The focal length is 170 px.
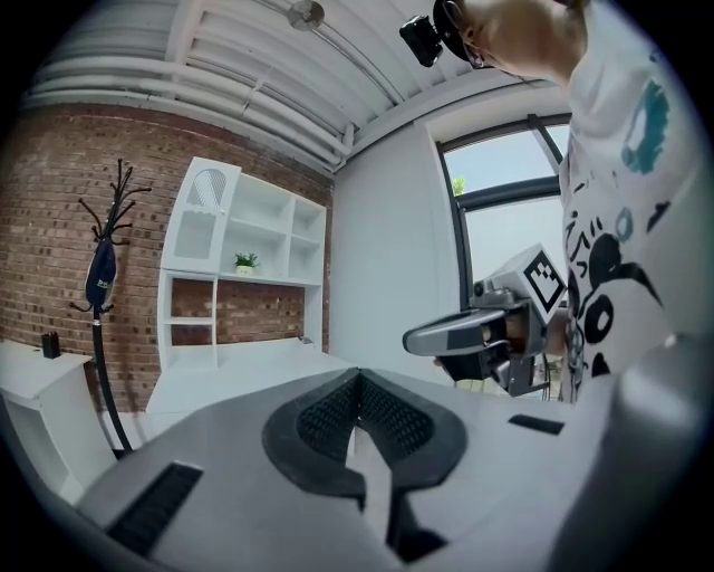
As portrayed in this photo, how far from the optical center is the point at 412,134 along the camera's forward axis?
1178 mm

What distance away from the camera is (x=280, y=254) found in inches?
43.71

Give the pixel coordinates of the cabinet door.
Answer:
[201,222]

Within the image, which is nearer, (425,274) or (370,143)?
(425,274)

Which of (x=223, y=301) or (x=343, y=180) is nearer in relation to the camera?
(x=223, y=301)

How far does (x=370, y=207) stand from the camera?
1.42 metres

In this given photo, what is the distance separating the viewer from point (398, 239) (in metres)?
1.21

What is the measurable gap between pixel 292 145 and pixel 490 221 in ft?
5.93

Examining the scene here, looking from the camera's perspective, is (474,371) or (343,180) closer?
(474,371)

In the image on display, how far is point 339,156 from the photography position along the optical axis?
1.48 m

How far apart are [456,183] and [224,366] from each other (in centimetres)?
208.7

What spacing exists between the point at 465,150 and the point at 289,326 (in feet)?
7.27

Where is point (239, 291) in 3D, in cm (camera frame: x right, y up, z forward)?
(-84.9, -4.6, 107.5)

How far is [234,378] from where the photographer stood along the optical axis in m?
0.65

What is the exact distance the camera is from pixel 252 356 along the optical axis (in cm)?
95.9

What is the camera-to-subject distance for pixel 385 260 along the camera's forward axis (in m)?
1.27

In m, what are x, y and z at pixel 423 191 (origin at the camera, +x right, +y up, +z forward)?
(0.485, 0.680, 1.094)

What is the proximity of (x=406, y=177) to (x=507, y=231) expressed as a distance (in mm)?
870
